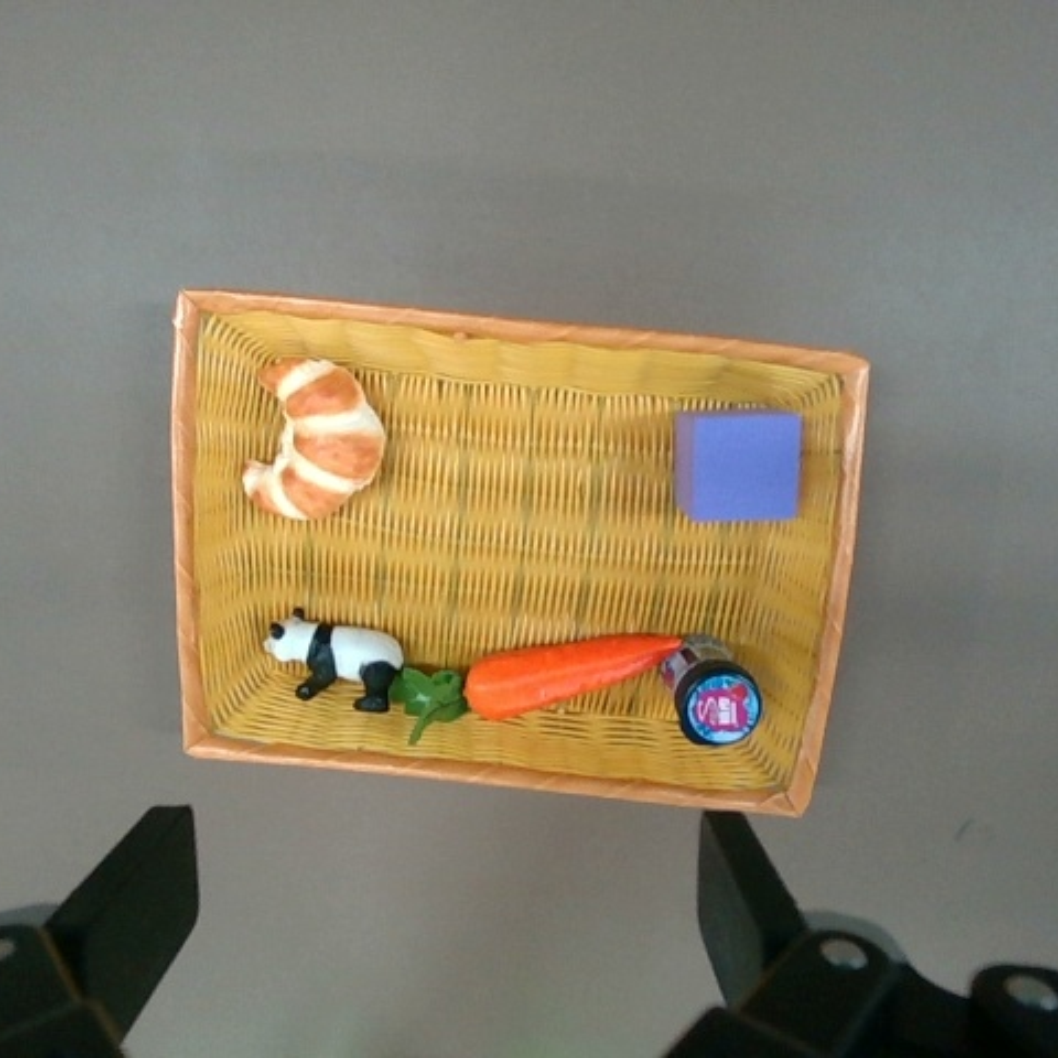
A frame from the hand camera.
At full length, the orange-yellow wicker tray measures close to 39.6 centimeters.
